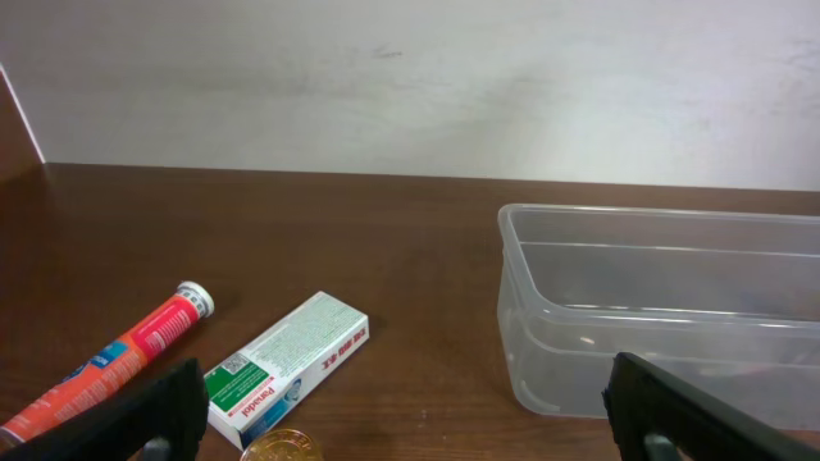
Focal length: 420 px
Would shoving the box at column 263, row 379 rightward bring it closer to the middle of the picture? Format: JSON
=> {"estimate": "yes"}
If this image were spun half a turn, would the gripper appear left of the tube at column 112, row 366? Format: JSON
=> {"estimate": "yes"}
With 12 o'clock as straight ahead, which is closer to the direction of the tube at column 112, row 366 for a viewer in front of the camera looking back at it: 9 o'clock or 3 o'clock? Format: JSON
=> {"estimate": "3 o'clock"}
